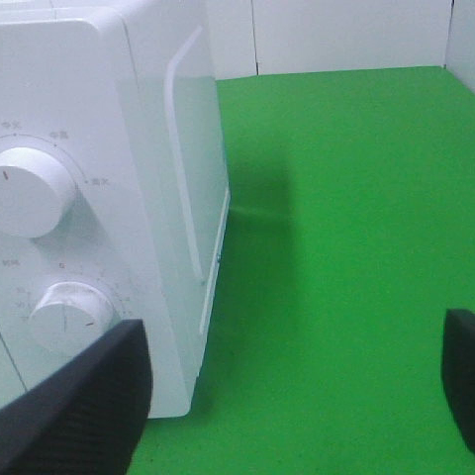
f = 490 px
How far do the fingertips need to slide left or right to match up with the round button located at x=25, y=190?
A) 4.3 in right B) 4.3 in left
B
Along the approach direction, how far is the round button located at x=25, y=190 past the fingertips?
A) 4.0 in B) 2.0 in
A
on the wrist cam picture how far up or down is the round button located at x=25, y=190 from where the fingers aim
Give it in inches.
0.3 in up
